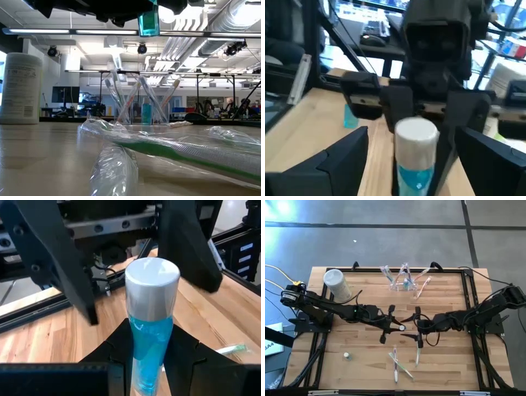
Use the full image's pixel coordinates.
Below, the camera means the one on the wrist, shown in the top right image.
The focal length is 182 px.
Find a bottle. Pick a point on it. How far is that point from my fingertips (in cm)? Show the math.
Where the fingertips would meet: pixel (415, 131), depth ≈ 10.9 cm
Bottle: pixel (415, 168), depth ≈ 9.5 cm
Ahead = object depth − fingertip depth = 9.5 − 10.9 = -1.4 cm
Right of the fingertips ≈ -0.1 cm
Down from the fingertips ≈ 1.7 cm
Straight-line distance = √(ahead² + right² + down²) = √((-1.4)² + (-0.1)² + 1.7²) = 2.2 cm
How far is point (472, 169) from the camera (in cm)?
8.6
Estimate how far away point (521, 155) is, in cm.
6.8
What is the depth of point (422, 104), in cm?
16.5
